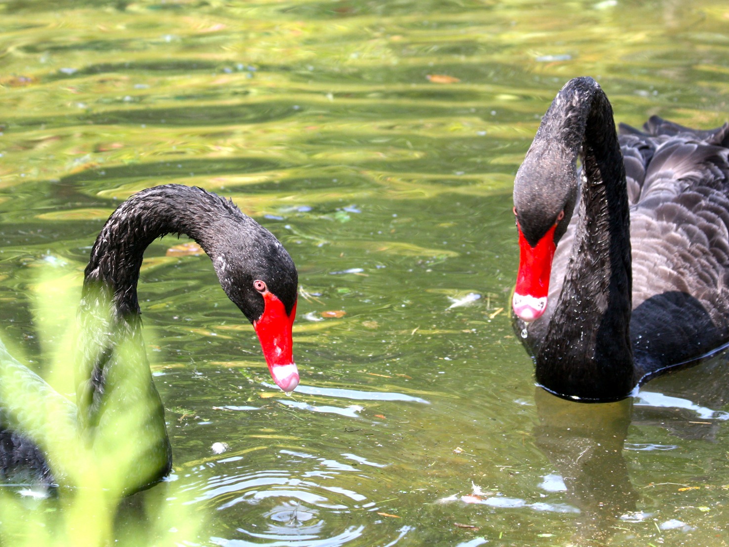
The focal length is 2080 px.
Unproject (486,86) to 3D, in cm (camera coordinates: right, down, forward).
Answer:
(113, -174, 1942)

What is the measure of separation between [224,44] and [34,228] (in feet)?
29.2

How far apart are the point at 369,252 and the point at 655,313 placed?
8.18 ft

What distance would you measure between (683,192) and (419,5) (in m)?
13.2

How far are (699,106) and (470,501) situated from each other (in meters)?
10.6

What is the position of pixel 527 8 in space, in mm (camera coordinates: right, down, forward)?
(1952, -3182, 24978)

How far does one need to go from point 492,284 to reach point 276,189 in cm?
289

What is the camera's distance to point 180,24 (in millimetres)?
23212

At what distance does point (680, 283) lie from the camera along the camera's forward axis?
11286mm

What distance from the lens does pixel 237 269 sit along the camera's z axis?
24.1ft

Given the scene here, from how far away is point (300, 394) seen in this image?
9880 millimetres

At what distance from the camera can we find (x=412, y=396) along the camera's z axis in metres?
9.95

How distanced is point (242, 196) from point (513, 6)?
1135cm

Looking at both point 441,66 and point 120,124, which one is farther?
point 441,66

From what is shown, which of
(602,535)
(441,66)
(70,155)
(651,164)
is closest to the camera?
(602,535)

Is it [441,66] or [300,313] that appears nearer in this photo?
[300,313]

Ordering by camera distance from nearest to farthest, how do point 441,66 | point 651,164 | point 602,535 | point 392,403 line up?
point 602,535 → point 392,403 → point 651,164 → point 441,66

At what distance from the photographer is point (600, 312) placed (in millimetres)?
9990

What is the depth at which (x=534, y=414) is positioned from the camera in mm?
9901

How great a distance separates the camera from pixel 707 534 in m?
8.00

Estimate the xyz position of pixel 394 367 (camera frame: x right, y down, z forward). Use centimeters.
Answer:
(15, 47, 1047)

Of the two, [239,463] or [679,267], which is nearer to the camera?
[239,463]

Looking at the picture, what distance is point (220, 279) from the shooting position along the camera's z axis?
7.58m
